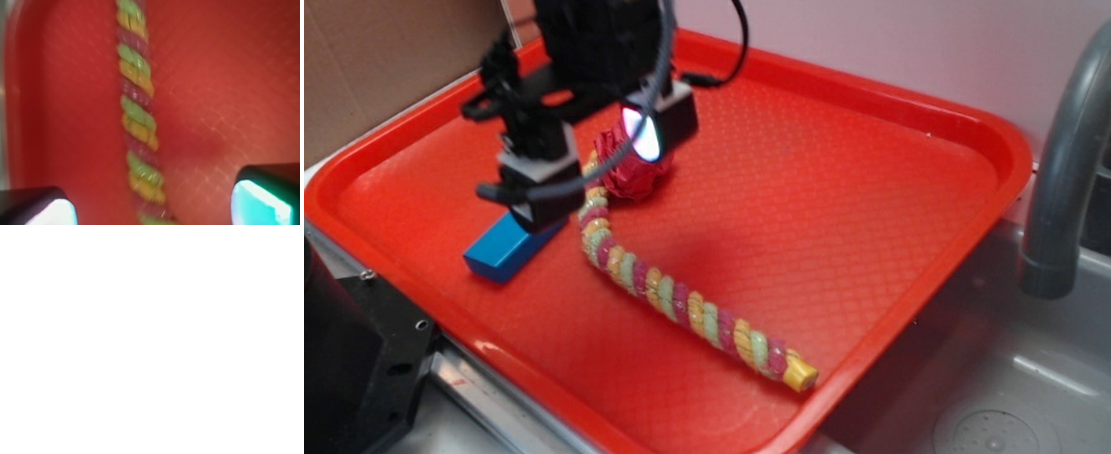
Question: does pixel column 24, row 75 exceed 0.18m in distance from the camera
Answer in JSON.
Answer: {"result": false}

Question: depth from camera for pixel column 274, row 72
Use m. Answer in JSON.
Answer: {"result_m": 0.117}

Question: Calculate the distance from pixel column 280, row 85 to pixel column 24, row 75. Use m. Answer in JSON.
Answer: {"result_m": 0.152}

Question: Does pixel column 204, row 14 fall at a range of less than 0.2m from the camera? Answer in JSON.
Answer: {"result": true}

